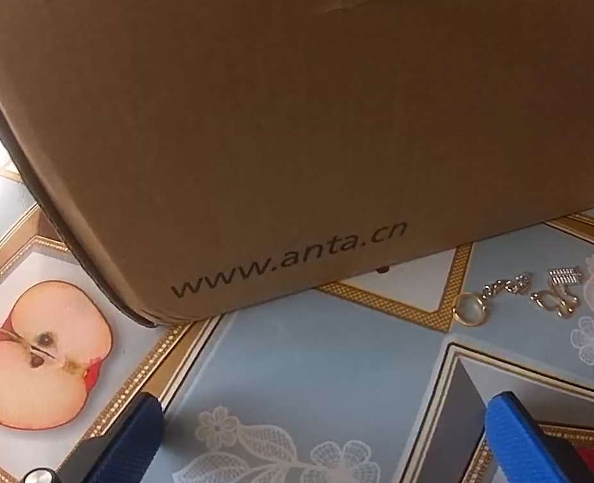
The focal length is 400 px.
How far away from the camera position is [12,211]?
7.06 inches

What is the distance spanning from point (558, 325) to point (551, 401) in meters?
0.03

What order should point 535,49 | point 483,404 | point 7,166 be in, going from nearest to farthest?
1. point 535,49
2. point 483,404
3. point 7,166

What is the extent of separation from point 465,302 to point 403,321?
0.98 inches

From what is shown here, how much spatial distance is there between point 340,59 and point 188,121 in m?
0.03

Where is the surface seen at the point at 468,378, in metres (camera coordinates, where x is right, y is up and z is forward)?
(0.055, -0.042, 0.111)

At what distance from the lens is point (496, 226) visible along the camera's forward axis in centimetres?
14.2

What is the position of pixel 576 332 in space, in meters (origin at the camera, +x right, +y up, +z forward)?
(0.104, -0.031, 0.117)

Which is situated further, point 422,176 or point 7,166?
point 7,166

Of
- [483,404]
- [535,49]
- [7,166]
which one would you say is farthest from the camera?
[7,166]

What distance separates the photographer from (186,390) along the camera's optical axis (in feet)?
0.38

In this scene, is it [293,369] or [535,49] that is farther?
[293,369]

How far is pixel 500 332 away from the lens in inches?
4.75

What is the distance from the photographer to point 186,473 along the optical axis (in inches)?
3.86

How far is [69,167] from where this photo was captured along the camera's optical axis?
2.87 inches

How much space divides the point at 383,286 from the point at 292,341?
0.04 metres

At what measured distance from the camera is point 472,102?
0.09 metres

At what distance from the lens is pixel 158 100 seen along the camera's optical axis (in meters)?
0.07

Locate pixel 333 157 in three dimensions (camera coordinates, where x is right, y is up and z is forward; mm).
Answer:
(9, 21, 95)

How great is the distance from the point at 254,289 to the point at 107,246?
5.1 centimetres

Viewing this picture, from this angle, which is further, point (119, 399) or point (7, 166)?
point (7, 166)

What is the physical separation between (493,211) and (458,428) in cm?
7.8

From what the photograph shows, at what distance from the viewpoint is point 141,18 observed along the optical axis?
56 mm
